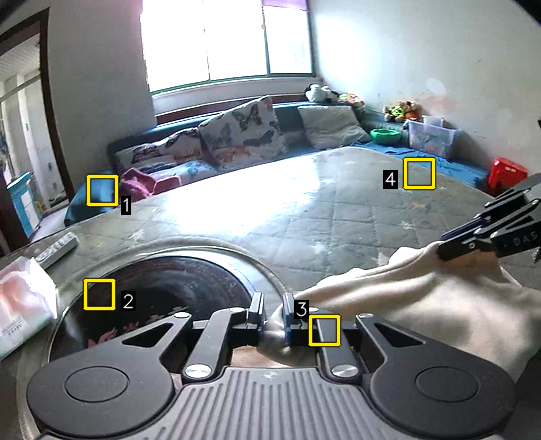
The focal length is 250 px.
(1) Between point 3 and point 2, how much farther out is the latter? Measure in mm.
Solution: approximately 143 millimeters
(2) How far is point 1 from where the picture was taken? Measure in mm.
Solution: approximately 1025 millimeters
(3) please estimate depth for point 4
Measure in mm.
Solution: approximately 460 millimeters
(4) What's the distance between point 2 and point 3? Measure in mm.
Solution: approximately 261 millimeters
